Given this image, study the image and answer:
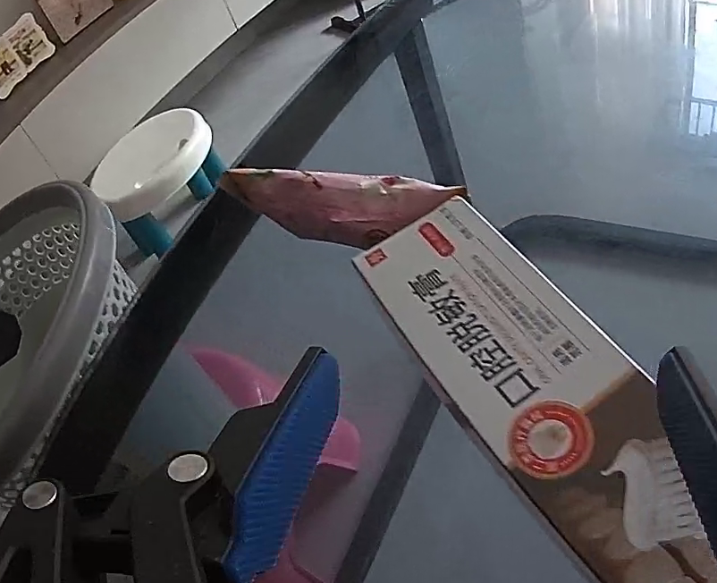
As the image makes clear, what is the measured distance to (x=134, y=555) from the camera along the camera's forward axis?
65 mm

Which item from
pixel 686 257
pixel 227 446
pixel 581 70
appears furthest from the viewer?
pixel 581 70

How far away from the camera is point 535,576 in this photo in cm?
15.9

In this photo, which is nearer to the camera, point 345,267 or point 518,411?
point 518,411

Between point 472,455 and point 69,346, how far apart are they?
8.88 inches

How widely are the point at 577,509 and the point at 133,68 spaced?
3.691ft

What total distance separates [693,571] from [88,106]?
1116 mm

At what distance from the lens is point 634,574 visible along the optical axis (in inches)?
4.65

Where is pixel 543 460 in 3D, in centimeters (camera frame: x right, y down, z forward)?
(5.0, 4.9, 14.6)

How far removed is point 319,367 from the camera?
0.113 meters

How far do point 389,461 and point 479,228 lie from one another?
9.5 centimetres

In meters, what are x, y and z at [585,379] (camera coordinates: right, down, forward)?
(0.067, 0.028, 0.155)

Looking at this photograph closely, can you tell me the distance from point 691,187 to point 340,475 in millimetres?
208

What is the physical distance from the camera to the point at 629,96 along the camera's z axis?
0.277 meters

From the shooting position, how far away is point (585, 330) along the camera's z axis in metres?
0.164

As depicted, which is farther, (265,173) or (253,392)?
(265,173)

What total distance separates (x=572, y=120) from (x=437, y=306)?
0.164 m

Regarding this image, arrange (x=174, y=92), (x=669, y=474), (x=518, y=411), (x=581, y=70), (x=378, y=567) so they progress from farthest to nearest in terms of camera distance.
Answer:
(x=174, y=92)
(x=581, y=70)
(x=378, y=567)
(x=518, y=411)
(x=669, y=474)

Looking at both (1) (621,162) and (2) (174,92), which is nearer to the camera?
(1) (621,162)

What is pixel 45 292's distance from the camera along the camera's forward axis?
0.470 meters

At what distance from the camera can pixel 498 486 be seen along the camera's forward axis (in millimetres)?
182

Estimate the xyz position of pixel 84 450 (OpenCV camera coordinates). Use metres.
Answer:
(-0.153, 0.087, 0.265)

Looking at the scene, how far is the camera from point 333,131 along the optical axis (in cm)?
34.4
